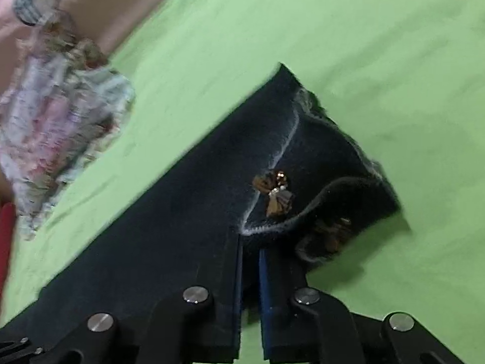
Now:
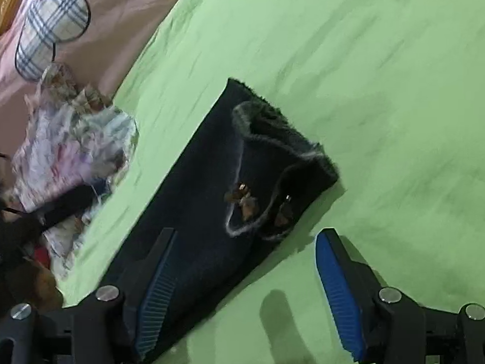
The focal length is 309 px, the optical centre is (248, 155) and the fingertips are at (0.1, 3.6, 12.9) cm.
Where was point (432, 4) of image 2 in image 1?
out of view
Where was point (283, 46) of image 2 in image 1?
[332, 43]
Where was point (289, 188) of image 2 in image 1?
[341, 207]
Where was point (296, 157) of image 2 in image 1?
[360, 164]
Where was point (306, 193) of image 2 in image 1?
[359, 215]
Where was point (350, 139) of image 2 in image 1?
[416, 166]
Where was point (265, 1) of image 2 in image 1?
out of view
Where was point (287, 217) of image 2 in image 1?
[338, 241]
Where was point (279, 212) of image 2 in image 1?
[332, 234]
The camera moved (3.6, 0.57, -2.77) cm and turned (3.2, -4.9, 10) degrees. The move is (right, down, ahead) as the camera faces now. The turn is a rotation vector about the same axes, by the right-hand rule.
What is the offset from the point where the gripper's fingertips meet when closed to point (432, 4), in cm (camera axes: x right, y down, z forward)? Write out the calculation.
In image 1: out of view, so can't triangulate
Depth: about 12.6 cm
Right of the camera: about 9.7 cm
Down from the camera: about -7.9 cm
From the fingertips = (right, down, depth) - fingertips = (9.7, -7.9, 12.6) - (0.1, 3.6, 12.9) = (9.6, -11.5, -0.3) cm
Would the fingertips close on that exact spot? no
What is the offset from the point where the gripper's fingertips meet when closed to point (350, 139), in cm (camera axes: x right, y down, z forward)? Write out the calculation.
In image 1: (416, 166)
Lens distortion: too large to triangulate
Depth: about 14.2 cm
Right of the camera: about 4.9 cm
Down from the camera: about -0.8 cm
From the fingertips = (right, down, depth) - fingertips = (4.9, -0.8, 14.2) - (0.1, 3.6, 12.9) = (4.8, -4.4, 1.3) cm
Would the fingertips close on that exact spot? no
